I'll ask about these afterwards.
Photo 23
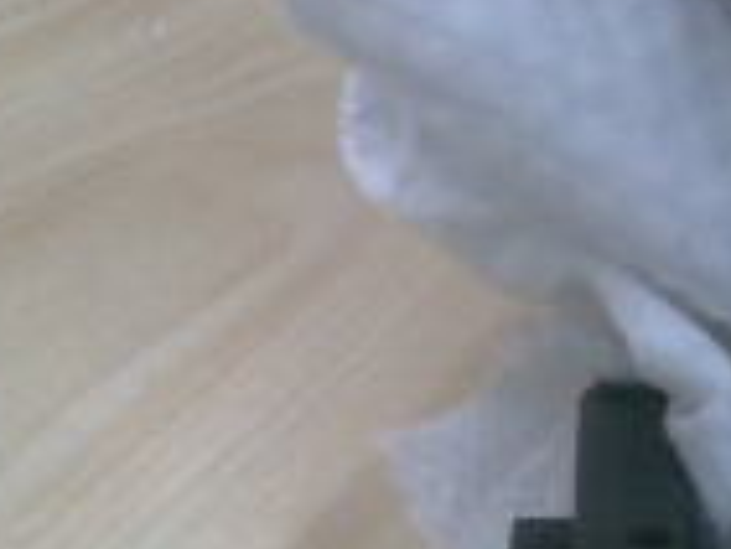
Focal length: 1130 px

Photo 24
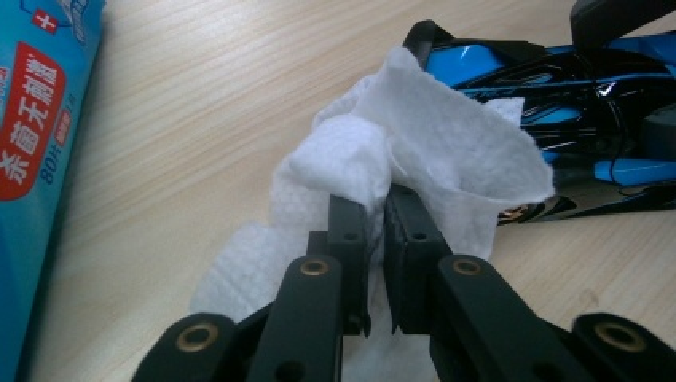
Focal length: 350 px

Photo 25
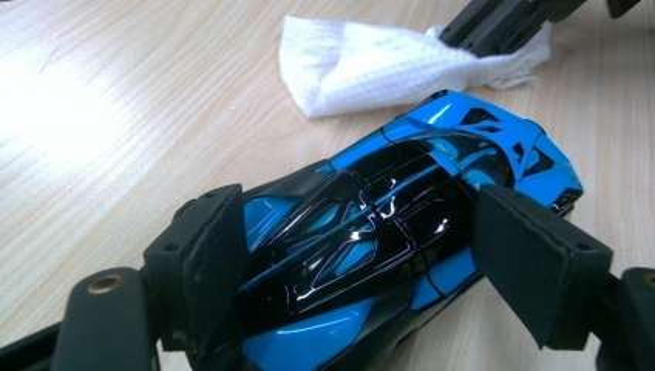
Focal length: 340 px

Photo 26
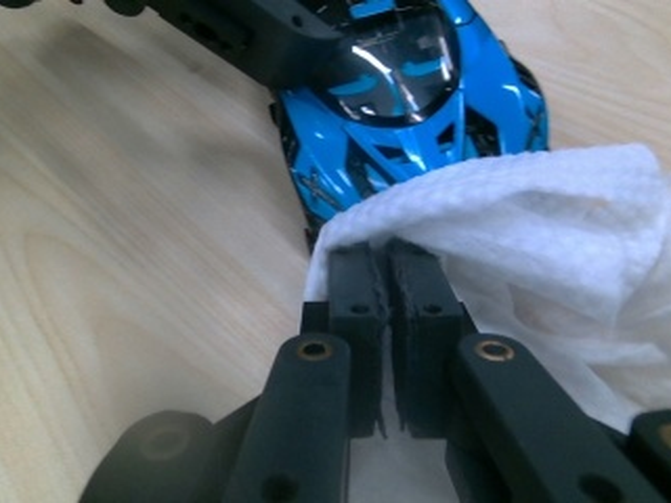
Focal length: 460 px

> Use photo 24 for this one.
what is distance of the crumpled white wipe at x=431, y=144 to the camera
The depth is 3.3 inches.
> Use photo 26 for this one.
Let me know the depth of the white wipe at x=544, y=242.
It's 3.4 inches away.
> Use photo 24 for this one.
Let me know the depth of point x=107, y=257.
It's roughly 4.4 inches from the lens.
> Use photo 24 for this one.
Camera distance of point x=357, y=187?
That's 3.2 inches.
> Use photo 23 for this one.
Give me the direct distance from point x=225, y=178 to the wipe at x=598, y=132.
They're about 4.4 inches apart.
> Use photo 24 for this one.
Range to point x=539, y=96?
Around 4.3 inches.
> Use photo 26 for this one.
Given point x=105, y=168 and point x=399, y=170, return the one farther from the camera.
Looks like point x=105, y=168.
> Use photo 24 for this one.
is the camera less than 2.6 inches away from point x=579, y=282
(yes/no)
No
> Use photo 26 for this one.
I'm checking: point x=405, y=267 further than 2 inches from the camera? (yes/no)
Yes
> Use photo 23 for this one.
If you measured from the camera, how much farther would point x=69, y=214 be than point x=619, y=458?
by 3.7 inches
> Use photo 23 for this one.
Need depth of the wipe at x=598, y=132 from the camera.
Roughly 3.5 inches.
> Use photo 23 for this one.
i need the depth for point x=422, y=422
Around 6.6 inches.
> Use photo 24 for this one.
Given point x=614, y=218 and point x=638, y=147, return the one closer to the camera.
The closer one is point x=638, y=147.
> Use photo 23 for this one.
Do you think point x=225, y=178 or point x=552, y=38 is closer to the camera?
Going with point x=552, y=38.
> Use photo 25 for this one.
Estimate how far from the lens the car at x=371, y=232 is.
That's 3.3 inches.
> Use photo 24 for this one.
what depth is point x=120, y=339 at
Estimated at 4.0 inches.
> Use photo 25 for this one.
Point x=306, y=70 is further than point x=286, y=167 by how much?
Depth difference is 1.3 inches.
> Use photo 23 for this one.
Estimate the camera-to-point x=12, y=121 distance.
About 7.6 inches.
